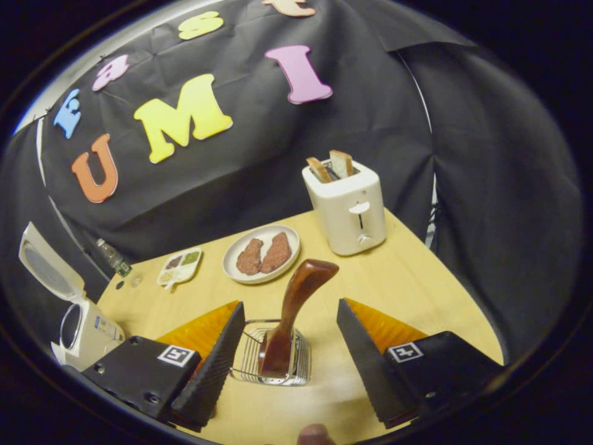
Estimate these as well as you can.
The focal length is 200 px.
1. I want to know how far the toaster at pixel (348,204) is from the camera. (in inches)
13
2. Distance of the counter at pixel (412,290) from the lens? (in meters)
0.26
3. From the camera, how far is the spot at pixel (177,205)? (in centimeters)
66
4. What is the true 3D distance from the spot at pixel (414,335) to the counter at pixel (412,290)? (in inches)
9
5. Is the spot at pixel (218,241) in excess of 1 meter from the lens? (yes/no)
no
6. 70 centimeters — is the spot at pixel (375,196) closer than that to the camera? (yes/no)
yes
